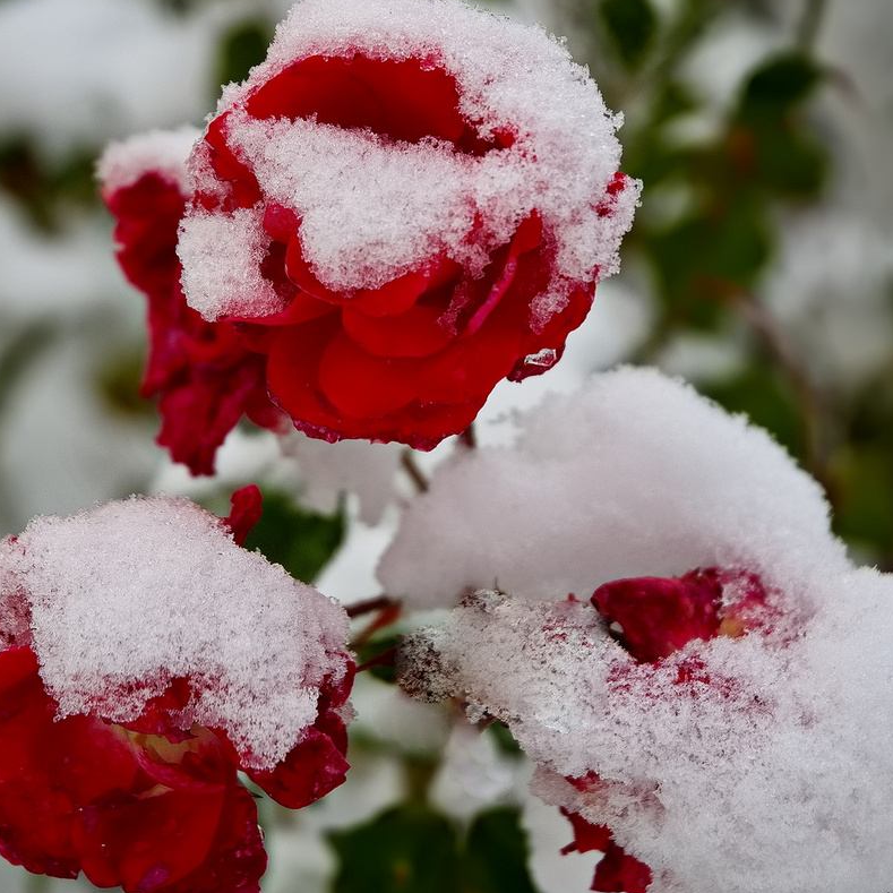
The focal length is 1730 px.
Prompt: How far into the scene is the clump of snow seen at (612, 500), counting from the camera? Use inches. Digits only.
Response: 11.1

Prompt: How far away does the red rose seen at (402, 209) sit from the point where this was shot? Use inches. Digits only.
Response: 9.2

Prompt: Verify: point (505, 233) has smaller depth from the camera than point (584, 446).
Response: yes

Prompt: Depth to point (444, 392), please. Use inches. Digits only.
Response: 9.0

Prompt: How far do you reckon the clump of snow seen at (612, 500) is from the red rose seen at (402, 209)? Use inches. Digits only.
Response: 2.9

Prompt: Tell me how far it is between point (444, 392) and point (584, 446). Use inches. Digits only.
Response: 2.7

Prompt: What depth would a depth sensor at the camera report for point (303, 222)? Use inches. Digits only.
Response: 9.1

Prompt: How far from point (303, 222) is point (505, 233)? Use inches. Digits only.
Response: 1.1

